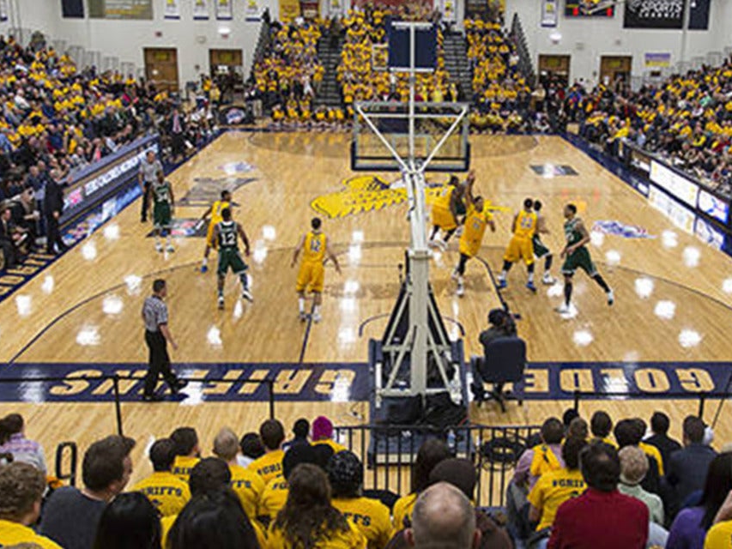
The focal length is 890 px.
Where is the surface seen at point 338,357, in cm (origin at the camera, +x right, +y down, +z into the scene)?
(-35, 107, 1154)

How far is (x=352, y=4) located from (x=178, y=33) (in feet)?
25.1

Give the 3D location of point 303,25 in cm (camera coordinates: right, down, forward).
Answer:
(-266, -1067, 3842)

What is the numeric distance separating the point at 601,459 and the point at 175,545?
1.86 meters

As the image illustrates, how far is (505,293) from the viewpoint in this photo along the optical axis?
1405 centimetres

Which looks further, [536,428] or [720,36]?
[720,36]

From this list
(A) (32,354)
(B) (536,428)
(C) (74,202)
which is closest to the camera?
(B) (536,428)

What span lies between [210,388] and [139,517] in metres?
7.27

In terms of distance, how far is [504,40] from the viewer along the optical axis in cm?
3807

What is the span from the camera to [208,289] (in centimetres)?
1425

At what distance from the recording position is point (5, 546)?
3269mm

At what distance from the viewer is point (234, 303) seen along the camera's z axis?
1353 centimetres

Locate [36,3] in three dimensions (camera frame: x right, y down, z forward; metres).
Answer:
(-13.38, -11.02, 37.14)

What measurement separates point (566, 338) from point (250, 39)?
30586 mm

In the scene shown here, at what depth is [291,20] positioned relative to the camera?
1541 inches

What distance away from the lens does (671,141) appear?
24704mm

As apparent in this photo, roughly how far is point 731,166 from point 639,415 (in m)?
13.0

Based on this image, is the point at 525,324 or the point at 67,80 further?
the point at 67,80

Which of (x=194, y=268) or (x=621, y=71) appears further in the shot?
(x=621, y=71)

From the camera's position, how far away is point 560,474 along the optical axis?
199 inches

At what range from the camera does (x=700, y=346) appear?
38.9 feet

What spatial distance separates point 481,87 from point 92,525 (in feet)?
110

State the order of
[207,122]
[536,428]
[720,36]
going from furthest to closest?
[720,36] → [207,122] → [536,428]
